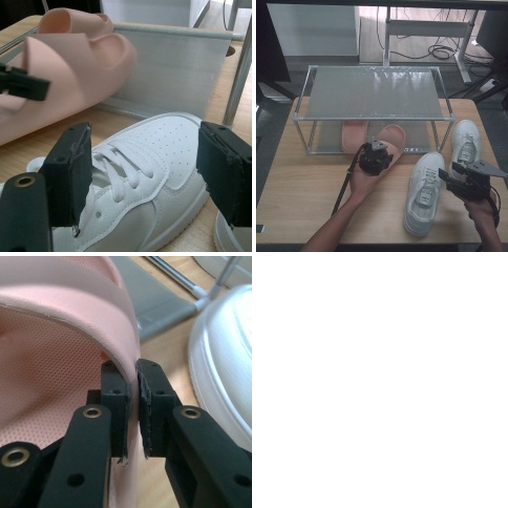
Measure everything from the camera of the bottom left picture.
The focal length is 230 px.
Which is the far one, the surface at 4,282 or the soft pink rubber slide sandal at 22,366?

soft pink rubber slide sandal at 22,366

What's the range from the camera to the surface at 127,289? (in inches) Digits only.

9.9

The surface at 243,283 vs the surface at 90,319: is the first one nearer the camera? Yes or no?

no

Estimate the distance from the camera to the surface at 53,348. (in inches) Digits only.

6.4

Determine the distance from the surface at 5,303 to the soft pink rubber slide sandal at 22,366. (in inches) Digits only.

3.6

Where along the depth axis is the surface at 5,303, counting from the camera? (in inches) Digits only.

3.1

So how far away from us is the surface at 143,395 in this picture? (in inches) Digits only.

3.6

